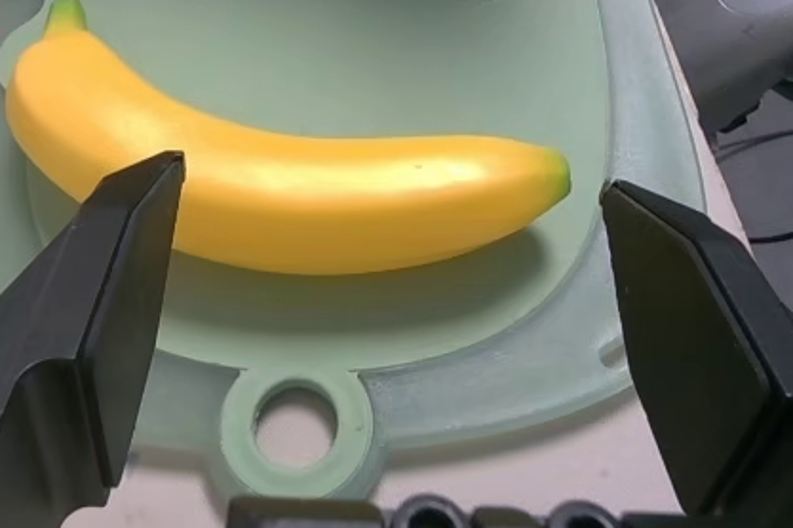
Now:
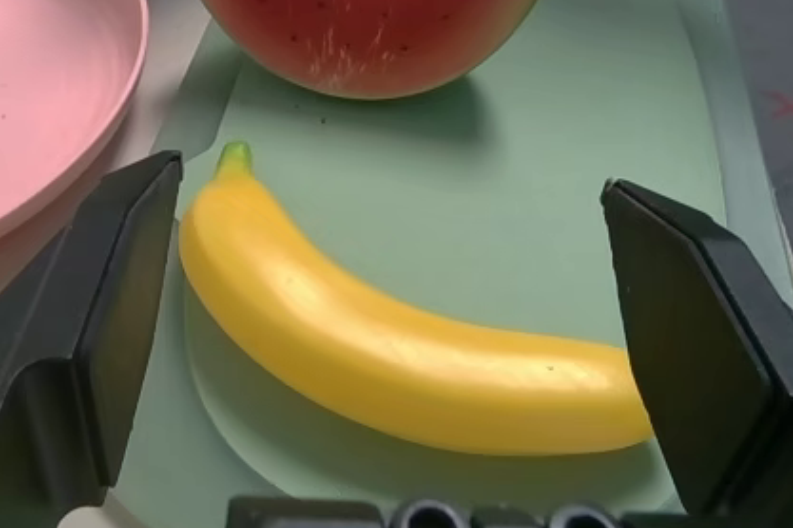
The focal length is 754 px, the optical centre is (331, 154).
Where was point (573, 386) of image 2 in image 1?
[447, 183]
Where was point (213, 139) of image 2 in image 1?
[42, 3]
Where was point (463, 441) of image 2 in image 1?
[340, 262]
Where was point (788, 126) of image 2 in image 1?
out of view
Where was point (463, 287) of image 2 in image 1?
[332, 114]
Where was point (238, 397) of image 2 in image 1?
hidden
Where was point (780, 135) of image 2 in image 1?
out of view
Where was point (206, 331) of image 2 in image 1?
[55, 203]
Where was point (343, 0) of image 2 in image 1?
out of view
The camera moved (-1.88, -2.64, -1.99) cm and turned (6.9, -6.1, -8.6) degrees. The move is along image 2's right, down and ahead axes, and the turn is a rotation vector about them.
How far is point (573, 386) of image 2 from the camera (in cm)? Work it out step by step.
Same point in image 1: (447, 183)
Lens distortion: small
With the camera's turn undone = (447, 183) rotated by (-6.9, 6.1, 8.6) degrees = (520, 300)
Parallax in y = 300 - 386 = -86 px
Pixels from centre = 300 - 154 = 146 px
Depth = (focal length * move down - pixels from centre * move ahead) / parallax = (754 * (-2.64) - 146 * (-1.99)) / (-86) = (-1990.56 - (-290.54)) / (-86) = -1700.02 / (-86) = 19.8 cm
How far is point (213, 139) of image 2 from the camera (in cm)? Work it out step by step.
Same point in image 1: (42, 3)
Lens distortion: small
With the camera's turn undone = (42, 3) rotated by (-6.9, 6.1, 8.6) degrees = (153, 65)
Parallax in y = 65 - 139 = -74 px
Pixels from centre = 65 - 154 = -89 px
Depth = (focal length * move down - pixels from centre * move ahead) / parallax = (754 * (-2.64) - (-89) * (-1.99)) / (-74) = (-1990.56 - 177.11) / (-74) = -2167.67 / (-74) = 29.3 cm
